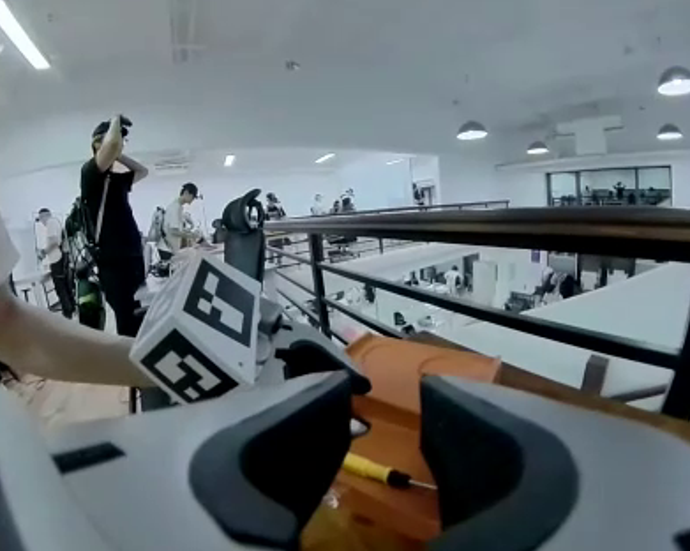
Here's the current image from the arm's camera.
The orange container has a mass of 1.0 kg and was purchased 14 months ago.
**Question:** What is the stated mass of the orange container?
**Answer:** The stated mass of the orange container is 1.0 kg.

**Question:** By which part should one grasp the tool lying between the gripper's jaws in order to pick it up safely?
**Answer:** Handle

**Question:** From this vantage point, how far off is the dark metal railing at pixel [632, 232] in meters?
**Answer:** 0.23

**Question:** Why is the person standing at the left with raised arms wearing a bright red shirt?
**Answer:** The shirt is black, not red.

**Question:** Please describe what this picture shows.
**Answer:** The picture shows a gripper's dark-tipped jaws in front of an orange container holding a tool, beside a railing overlooking a lower floor, with several people in a bright white interior.

